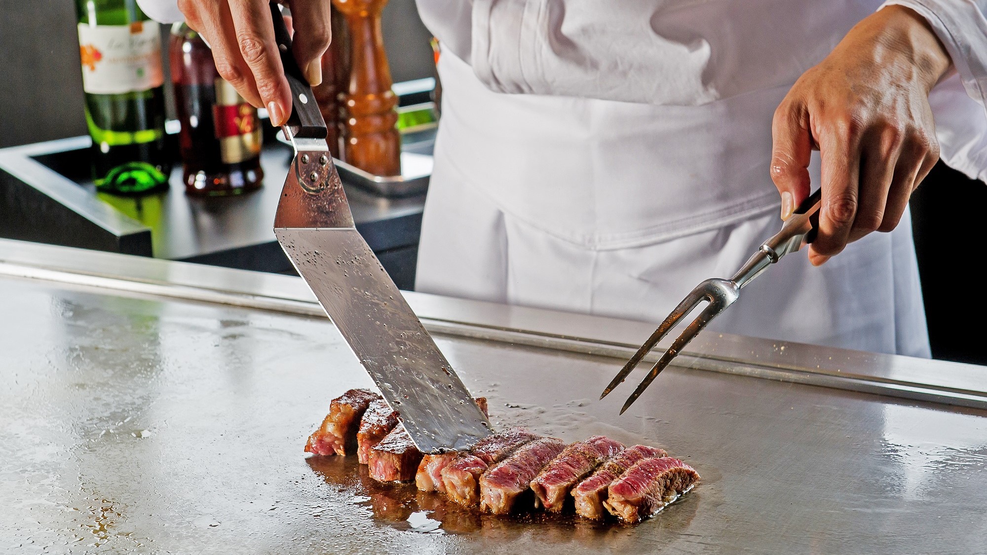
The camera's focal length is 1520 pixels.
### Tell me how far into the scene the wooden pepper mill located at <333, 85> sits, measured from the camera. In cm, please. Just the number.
171.4

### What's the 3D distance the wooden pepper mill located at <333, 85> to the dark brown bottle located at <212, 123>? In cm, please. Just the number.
16.1

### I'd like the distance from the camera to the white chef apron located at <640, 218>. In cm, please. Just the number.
124.4

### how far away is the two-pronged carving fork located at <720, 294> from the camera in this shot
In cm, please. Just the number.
98.4

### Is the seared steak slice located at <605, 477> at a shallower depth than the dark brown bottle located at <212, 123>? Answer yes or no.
Yes

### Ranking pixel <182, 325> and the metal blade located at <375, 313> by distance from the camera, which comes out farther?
pixel <182, 325>

